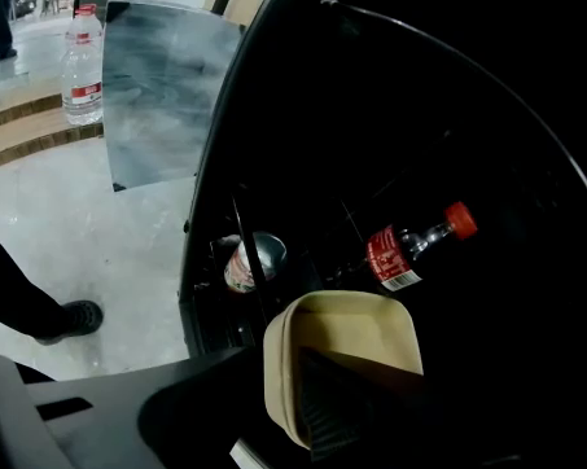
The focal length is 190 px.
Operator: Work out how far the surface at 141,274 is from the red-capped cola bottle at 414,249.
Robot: 35.7 inches
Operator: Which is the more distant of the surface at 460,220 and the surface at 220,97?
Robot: the surface at 220,97
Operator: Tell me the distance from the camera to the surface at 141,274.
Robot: 26.5 inches
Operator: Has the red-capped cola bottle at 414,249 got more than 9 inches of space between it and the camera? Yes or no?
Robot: no
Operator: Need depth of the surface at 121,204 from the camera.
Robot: 30.2 inches
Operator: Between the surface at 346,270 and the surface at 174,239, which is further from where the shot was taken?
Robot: the surface at 174,239
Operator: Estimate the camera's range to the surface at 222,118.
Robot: 6.7 inches
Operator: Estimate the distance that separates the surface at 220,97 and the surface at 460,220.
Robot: 9.5 inches
